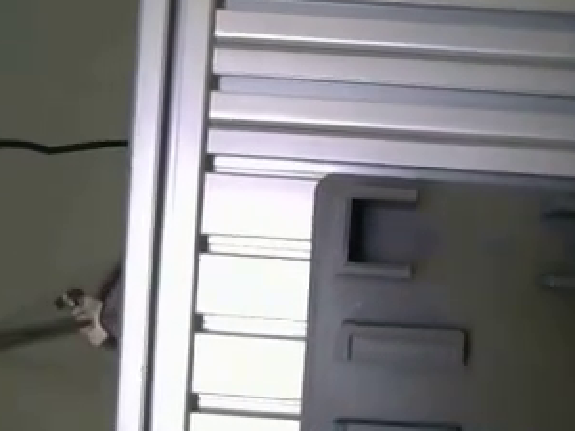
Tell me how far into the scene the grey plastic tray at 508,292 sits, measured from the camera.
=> ~354 mm
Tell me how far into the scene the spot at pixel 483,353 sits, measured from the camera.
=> ~353 mm
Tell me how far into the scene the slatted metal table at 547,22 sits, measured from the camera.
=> ~368 mm
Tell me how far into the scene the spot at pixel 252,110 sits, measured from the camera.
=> ~383 mm
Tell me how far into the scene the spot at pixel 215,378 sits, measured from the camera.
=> ~375 mm
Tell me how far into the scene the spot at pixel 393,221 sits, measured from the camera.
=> ~364 mm
